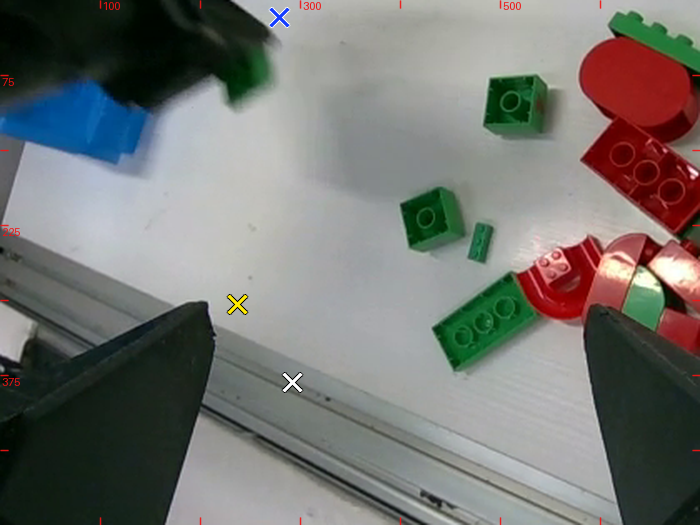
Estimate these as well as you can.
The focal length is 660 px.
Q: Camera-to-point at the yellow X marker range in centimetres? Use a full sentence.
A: The distance from the camera to the point at the yellow X marker is 53.0 centimeters.
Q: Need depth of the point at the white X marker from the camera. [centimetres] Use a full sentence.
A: The depth of the point at the white X marker is 49.1 centimeters.
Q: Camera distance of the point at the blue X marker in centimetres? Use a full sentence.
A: The distance between the lens and the point at the blue X marker is 54.7 centimeters.
